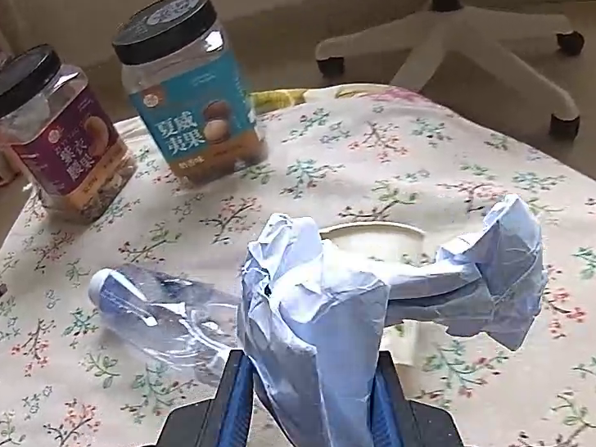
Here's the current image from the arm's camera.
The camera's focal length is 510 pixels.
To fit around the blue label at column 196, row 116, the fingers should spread 9 centimeters.
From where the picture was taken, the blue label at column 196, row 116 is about 42 centimeters away.
